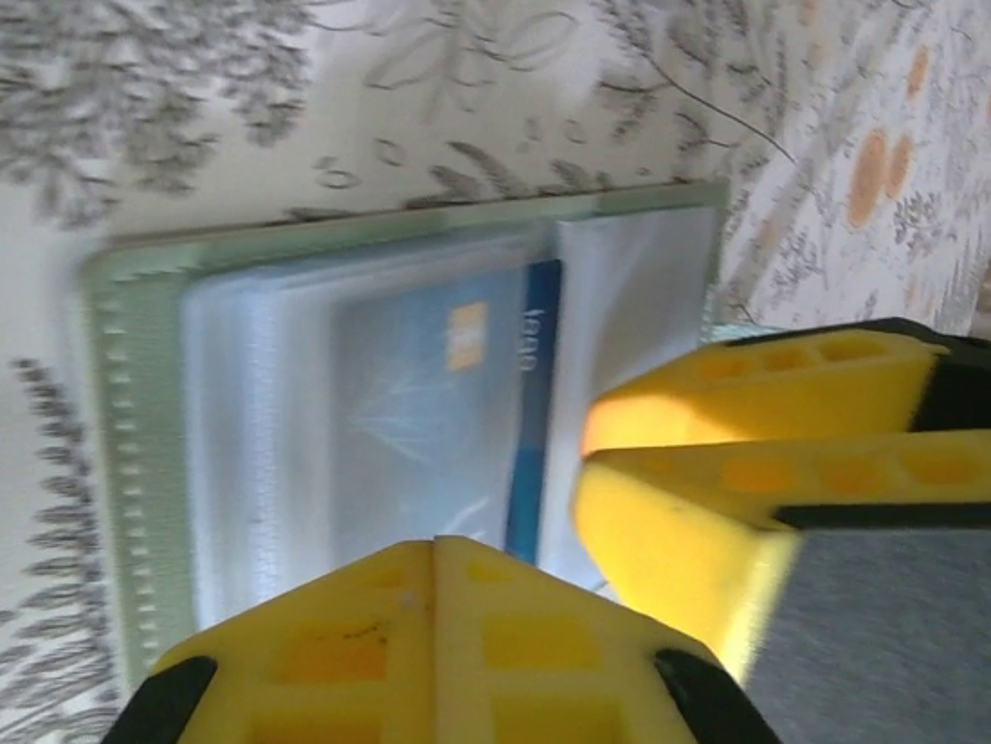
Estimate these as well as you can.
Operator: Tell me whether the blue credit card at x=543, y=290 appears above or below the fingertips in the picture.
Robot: above
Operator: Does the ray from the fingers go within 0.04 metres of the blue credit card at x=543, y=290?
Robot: yes
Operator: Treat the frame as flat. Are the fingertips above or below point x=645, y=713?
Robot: above
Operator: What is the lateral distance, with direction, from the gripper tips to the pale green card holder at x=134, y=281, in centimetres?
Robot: 3.7 centimetres to the left
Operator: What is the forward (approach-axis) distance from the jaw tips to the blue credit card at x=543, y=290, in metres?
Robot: 0.056 metres
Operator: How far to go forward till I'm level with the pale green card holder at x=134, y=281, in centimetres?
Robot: 1.0 centimetres
